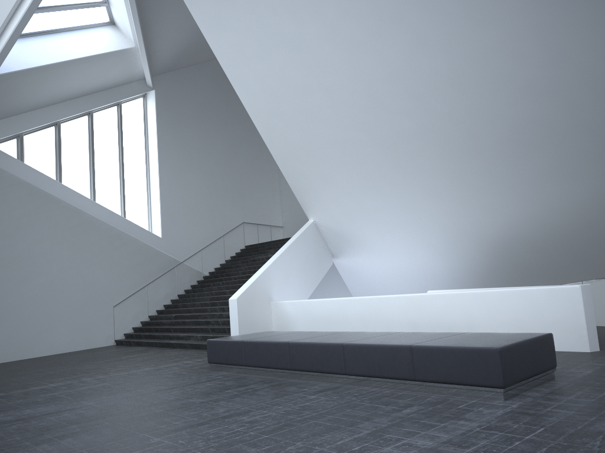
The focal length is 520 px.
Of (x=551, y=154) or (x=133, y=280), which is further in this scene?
(x=133, y=280)

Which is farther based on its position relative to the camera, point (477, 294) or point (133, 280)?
point (133, 280)

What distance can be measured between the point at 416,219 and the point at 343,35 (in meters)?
5.85

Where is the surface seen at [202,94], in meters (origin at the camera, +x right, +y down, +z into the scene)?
(-4.40, -5.81, 23.05)

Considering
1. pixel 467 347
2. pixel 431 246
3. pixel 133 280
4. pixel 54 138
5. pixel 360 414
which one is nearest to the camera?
pixel 360 414

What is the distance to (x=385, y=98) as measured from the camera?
11.3 m

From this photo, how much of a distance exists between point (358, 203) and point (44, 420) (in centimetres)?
1069

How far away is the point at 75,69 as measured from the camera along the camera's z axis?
15.9 m

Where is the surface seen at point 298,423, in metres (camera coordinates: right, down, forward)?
(-0.04, 2.03, 5.38)

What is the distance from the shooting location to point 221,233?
23.0m

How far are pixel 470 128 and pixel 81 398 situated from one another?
28.1ft

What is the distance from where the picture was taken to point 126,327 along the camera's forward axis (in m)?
17.9

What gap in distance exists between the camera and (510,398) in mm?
5765

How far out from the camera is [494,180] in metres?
11.4

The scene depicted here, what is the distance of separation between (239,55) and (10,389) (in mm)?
8799

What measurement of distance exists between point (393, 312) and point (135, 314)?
34.6ft

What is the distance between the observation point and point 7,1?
11.6m

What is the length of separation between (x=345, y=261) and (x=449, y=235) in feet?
19.5

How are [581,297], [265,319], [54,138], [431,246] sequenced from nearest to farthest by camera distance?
[581,297] < [265,319] < [431,246] < [54,138]

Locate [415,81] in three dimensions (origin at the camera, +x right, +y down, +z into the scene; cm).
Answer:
(225, -289, 1040)

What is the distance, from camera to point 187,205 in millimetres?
21335

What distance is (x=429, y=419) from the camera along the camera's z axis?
5.17 m

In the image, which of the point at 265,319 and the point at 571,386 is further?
the point at 265,319
